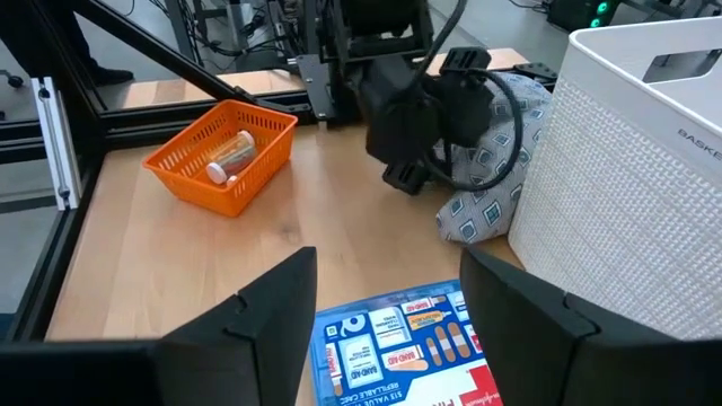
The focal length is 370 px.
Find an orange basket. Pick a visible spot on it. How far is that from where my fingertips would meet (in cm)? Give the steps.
Where the fingertips would meet: at (394, 265), depth ~ 10.9 cm
Orange basket: at (176, 162), depth ~ 42.8 cm
Forward = object depth - fingertip depth = 42.8 - 10.9 = 31.9 cm
Right of the fingertips ~ -22.6 cm
Down from the fingertips ~ -6.5 cm
Distance = sqrt(forward**2 + right**2 + down**2) = sqrt(31.9**2 + (-22.6)**2 + (-6.5)**2) = 39.6 cm
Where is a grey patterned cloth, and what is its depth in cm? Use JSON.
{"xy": [475, 218], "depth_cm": 35.9}
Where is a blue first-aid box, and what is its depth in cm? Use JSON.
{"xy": [402, 349], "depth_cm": 27.6}
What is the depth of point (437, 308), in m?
0.300
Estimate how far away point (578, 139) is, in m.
0.274
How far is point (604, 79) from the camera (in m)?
0.239
